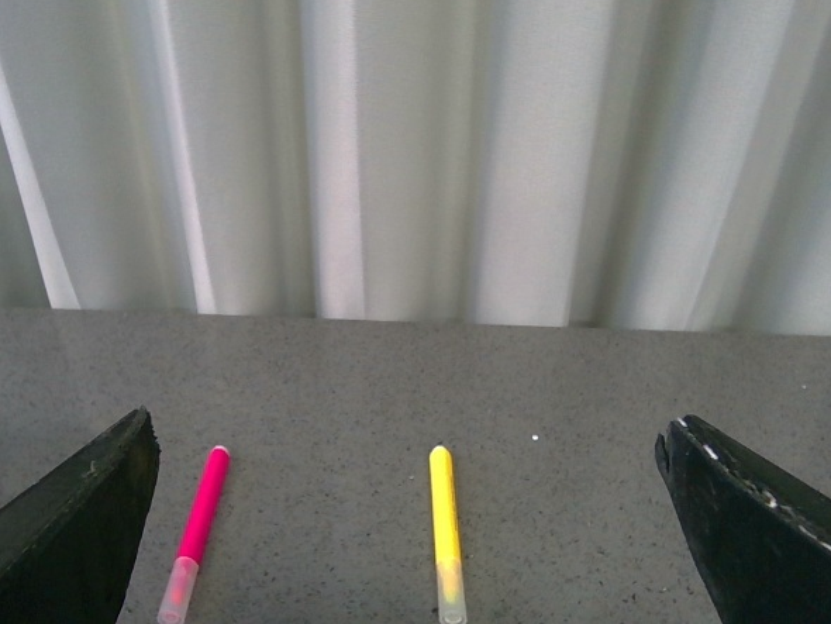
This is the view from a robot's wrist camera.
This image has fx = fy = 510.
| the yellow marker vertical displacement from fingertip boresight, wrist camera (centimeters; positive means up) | -23.5 |
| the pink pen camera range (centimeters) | 29.9 |
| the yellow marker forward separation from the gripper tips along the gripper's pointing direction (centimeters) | 9.7 |
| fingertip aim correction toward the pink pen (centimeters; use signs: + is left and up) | +11.1, -23.5 |
